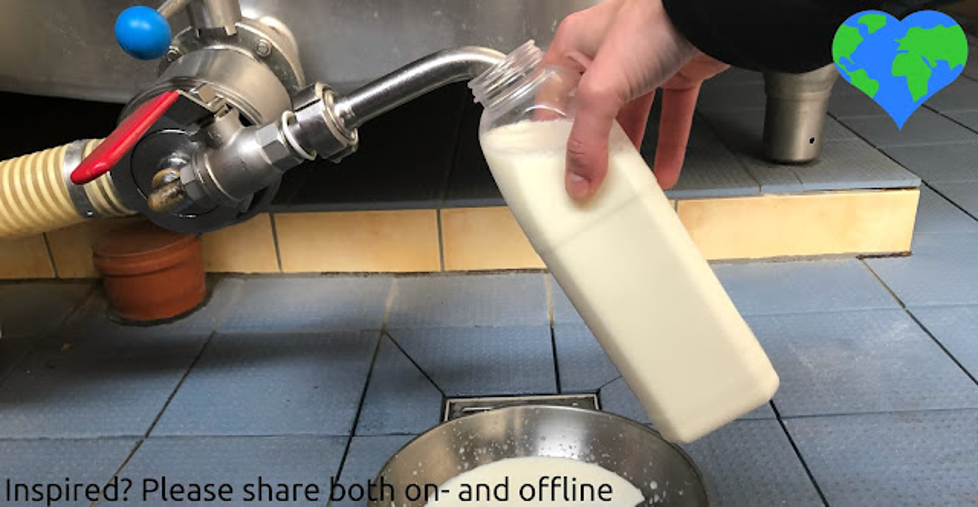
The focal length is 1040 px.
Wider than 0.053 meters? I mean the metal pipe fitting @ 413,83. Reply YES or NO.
NO

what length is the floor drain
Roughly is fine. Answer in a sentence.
Based on the photo, the length of the floor drain is estimated at 0.13 meters.

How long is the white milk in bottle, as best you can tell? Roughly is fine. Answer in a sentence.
Tip to tip, the white milk in bottle measures about 0.25 meters.

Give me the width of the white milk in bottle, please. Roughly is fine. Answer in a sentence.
From the image, the width of the white milk in bottle is estimated at 0.08 meters.

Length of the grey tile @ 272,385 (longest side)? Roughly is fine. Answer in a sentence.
Measured end to end, the grey tile @ 272,385 is approximately 0.19 meters.

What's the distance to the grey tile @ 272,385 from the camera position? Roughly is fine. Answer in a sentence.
The distance between the lens and the grey tile @ 272,385 is 0.96 meters.

